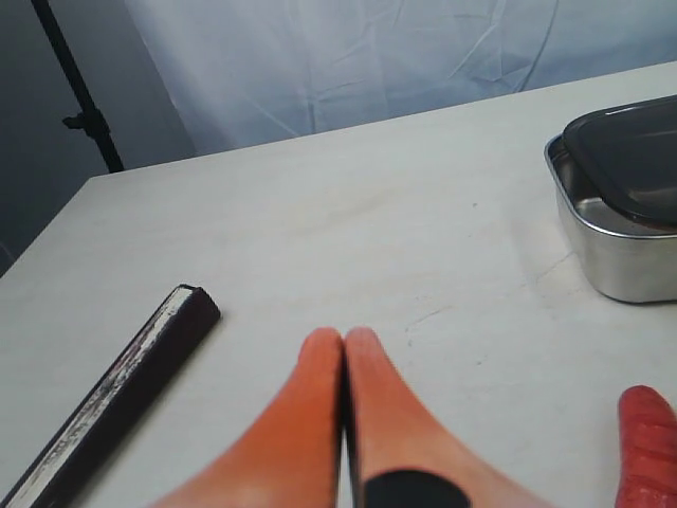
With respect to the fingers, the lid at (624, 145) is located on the right.
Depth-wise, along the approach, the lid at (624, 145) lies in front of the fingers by 25.9 cm.
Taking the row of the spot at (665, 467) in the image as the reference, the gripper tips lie above it.
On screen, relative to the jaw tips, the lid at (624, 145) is higher.
